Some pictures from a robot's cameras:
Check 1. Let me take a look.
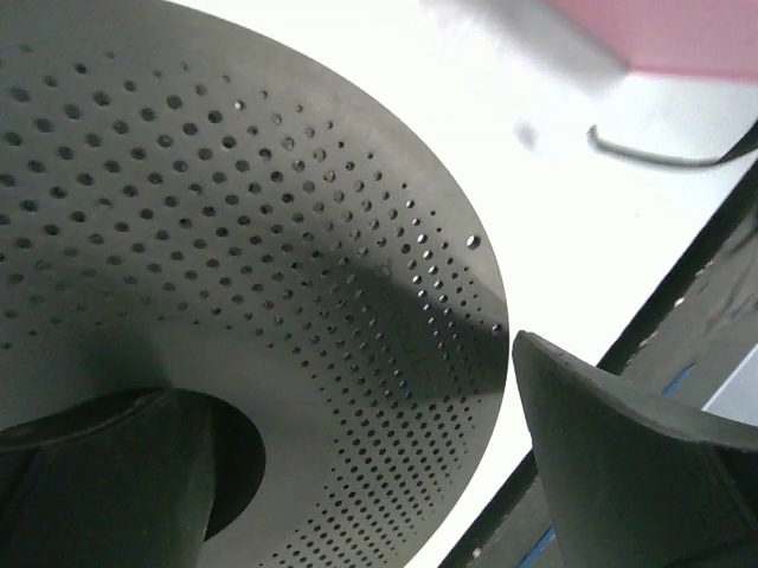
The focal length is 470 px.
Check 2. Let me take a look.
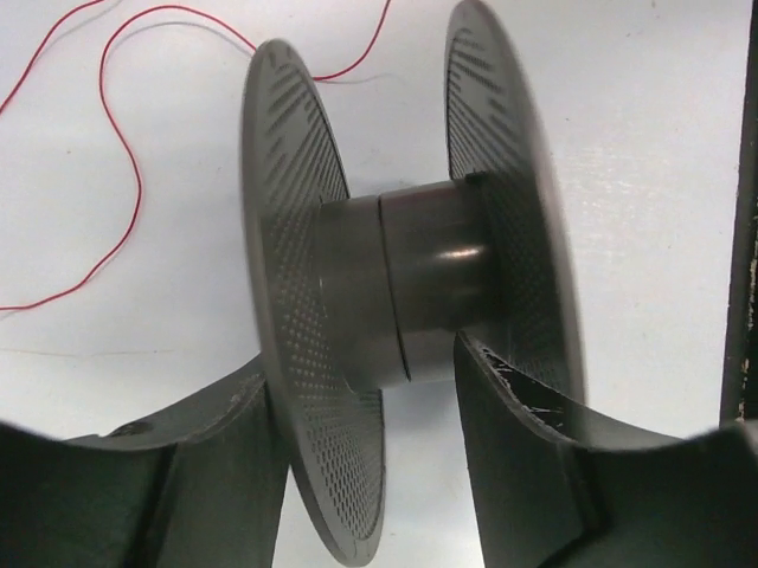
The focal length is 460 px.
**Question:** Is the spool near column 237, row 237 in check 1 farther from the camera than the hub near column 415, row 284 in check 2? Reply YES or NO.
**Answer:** NO.

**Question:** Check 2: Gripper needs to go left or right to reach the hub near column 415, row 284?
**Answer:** right

